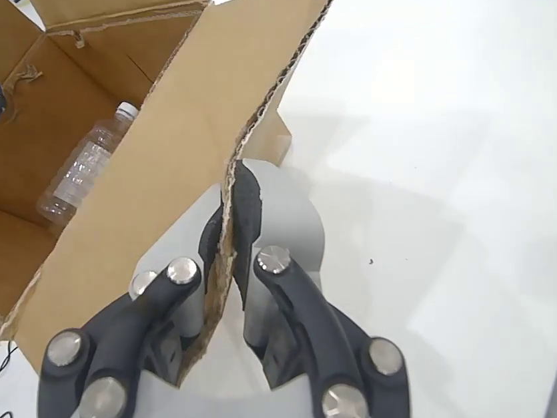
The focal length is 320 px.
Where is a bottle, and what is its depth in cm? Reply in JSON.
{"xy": [52, 210], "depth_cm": 40.0}
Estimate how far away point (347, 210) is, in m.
0.270
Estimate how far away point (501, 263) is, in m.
0.200
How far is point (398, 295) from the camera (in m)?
0.223
